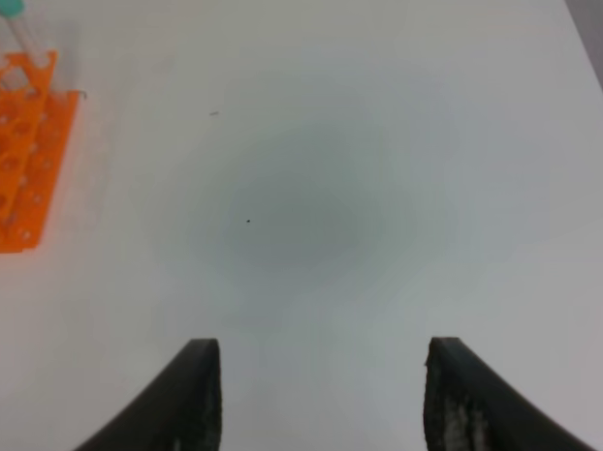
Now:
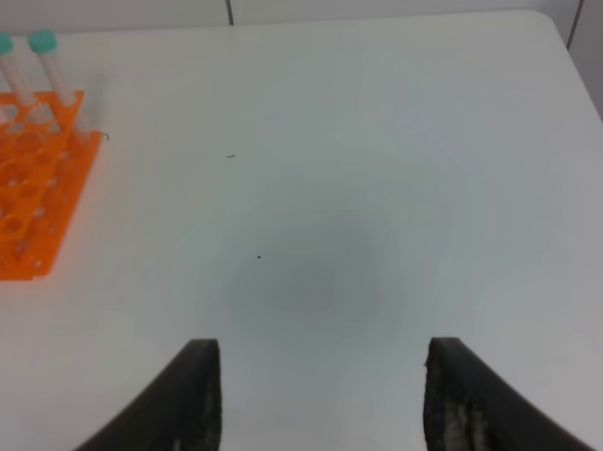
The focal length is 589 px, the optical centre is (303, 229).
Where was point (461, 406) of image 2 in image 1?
on the gripper
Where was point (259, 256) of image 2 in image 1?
[248, 221]
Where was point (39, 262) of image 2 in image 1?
[27, 234]
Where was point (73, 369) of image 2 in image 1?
[71, 340]
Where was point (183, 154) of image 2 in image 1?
[164, 112]
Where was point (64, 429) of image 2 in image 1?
[67, 399]
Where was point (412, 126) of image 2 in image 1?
[396, 75]
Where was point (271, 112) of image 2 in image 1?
[252, 63]
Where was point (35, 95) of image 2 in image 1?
[6, 57]
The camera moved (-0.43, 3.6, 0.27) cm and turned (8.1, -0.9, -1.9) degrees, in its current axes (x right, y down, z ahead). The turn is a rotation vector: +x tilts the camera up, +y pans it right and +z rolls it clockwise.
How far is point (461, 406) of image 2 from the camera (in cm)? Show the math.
Same point in image 1: it moves with the camera, so can't triangulate
Estimated depth ≈ 9.6 cm
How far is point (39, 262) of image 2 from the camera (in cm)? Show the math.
Same point in image 1: (27, 234)
Lens distortion: small
Corrected for the turn = (27, 234) rotated by (-8.1, 0.9, 1.9) degrees = (34, 308)
Disparity in y = 308 − 262 = 46 px
Pixels from centre = 308 − 229 = 79 px
Depth = (focal length × move down − pixels from centre × move ahead) ÷ disparity = (589 × 3.6 − 79 × 0.27) ÷ 46 = (2120.4 − 21.33) ÷ 46 = 2099.07 ÷ 46 = 45.6 cm
